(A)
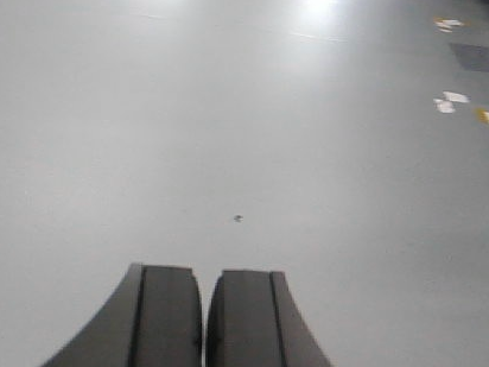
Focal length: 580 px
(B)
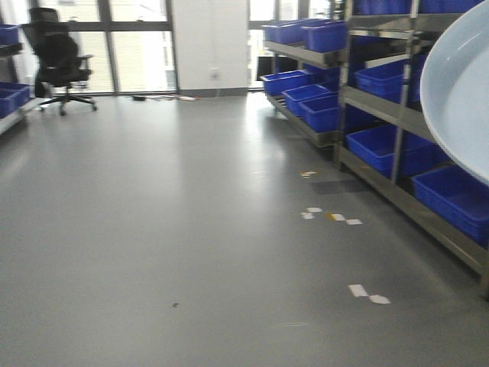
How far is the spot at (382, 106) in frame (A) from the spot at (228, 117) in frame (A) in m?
0.52 m
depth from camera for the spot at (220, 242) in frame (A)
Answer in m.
1.35 m
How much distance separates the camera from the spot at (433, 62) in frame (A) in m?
2.14 m
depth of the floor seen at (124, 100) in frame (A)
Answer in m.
1.64 m
